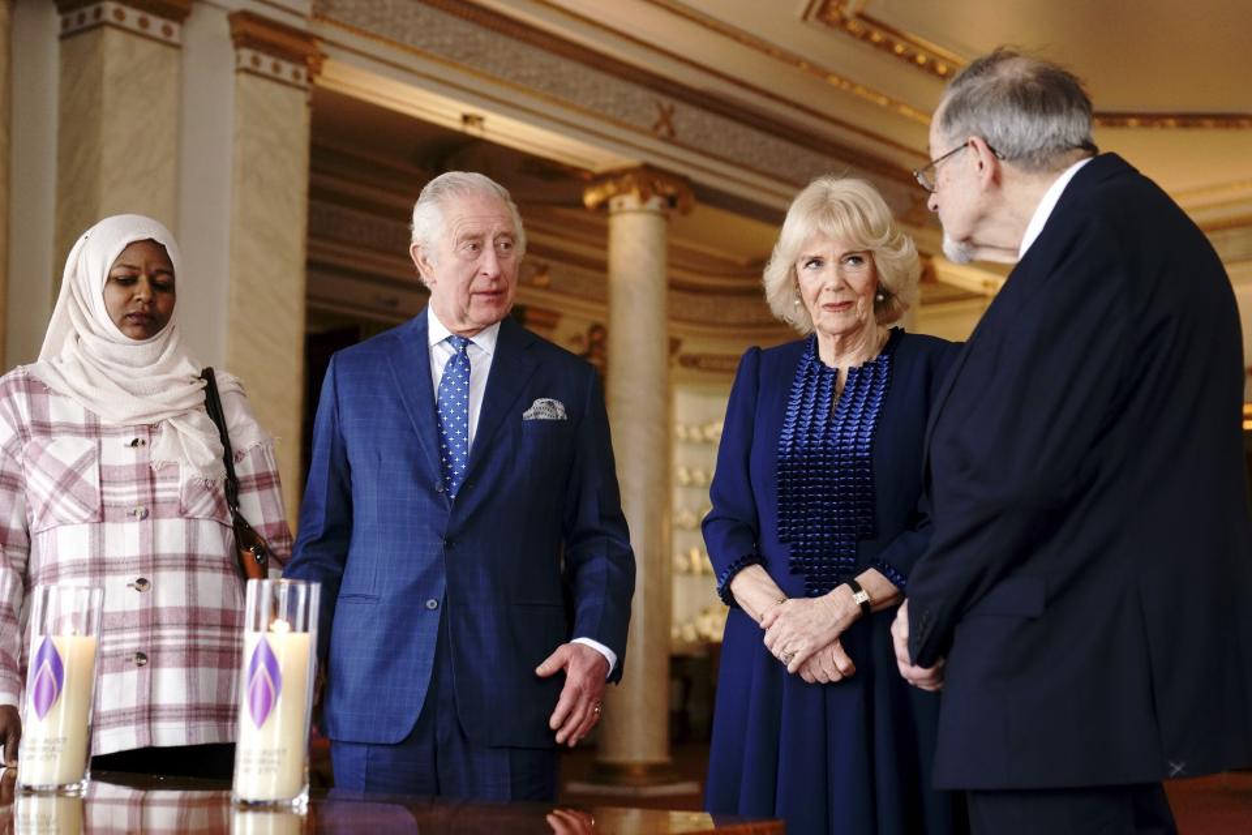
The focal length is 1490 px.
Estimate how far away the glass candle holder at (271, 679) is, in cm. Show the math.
Opposite edges: (285, 579), (269, 807)
Physical span ~ 24.1 cm
Span in the image = sqrt((285 - 269)**2 + (807 - 579)**2) = 229 px
Distance from the camera = focal length * physical span / span in the image = 1490 * 24.1 / 229 = 156.8 cm
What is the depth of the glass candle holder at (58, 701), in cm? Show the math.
Opposite edges: (66, 584), (52, 792)
Physical span ~ 25.0 cm
Span in the image = sqrt((66 - 52)**2 + (792 - 584)**2) = 208 px
Distance from the camera = focal length * physical span / span in the image = 1490 * 25.0 / 208 = 179.1 cm
